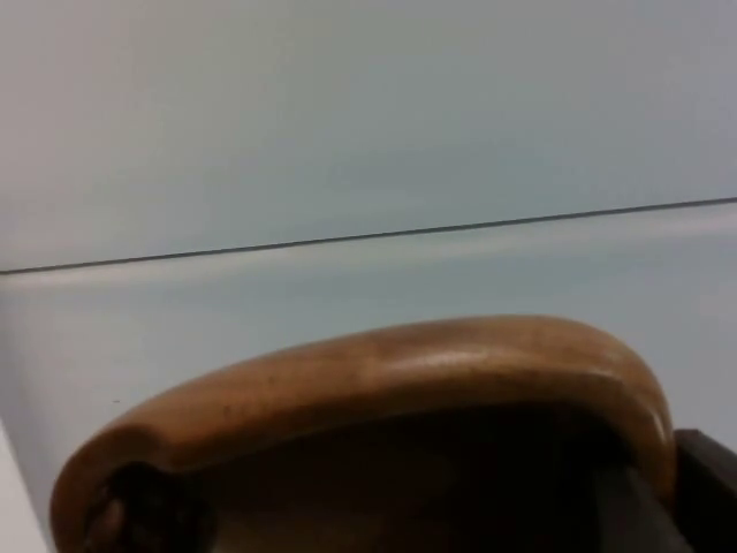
Find the depth of the surface at (518,125). Reply in plain English.
Answer: Close to 46.8 cm.
what is distance of the surface at (313,179) to the camera
Reply in plain English.
Answer: I'd estimate 47.9 cm.
Tell me the distance from the camera to the surface at (403,39). Reply in plain English.
Answer: Close to 44.7 cm.
From the camera's viewpoint, is the surface at (70,529) closer in than the surface at (81,183)? (yes/no)
Answer: yes
